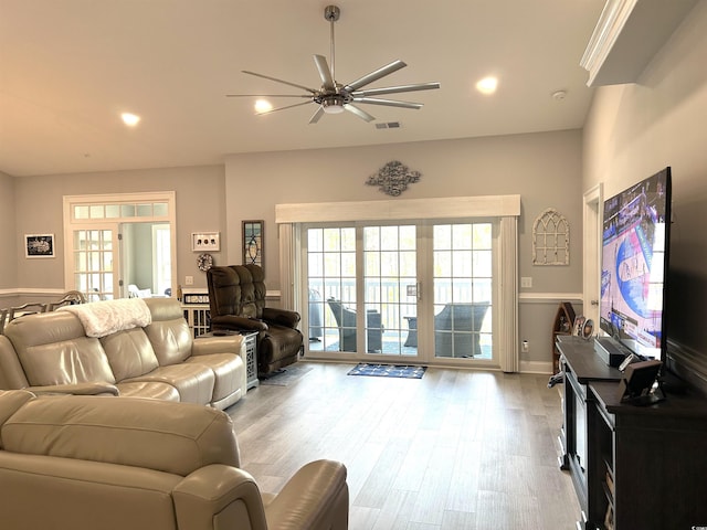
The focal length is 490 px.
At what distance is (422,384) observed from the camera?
203 inches

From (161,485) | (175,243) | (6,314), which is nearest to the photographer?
(161,485)

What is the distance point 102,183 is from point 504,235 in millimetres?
5917

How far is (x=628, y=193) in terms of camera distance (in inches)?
104

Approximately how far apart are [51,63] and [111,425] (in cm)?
467

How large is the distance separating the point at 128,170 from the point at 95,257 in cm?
148

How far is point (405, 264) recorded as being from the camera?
610 cm

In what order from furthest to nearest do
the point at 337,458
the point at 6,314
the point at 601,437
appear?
the point at 6,314 → the point at 337,458 → the point at 601,437

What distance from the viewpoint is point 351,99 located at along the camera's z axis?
11.3 ft

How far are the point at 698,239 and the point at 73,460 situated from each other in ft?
8.46

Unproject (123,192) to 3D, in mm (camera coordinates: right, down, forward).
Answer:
(-3462, -1087, 7289)

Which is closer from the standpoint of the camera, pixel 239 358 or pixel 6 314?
pixel 239 358

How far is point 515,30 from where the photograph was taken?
12.5ft

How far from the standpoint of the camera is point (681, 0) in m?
2.15

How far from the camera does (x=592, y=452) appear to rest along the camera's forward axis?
2.27 metres

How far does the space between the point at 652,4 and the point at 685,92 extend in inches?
17.8

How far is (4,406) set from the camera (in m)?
1.33

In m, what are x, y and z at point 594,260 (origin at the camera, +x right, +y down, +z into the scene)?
(2.38, -0.05, 4.79)

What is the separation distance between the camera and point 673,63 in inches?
97.7

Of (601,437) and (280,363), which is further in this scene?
(280,363)

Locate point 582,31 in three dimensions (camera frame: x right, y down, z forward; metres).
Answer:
(1.79, -1.83, 3.79)

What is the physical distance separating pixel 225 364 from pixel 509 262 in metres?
3.31

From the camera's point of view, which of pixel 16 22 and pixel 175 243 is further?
pixel 175 243
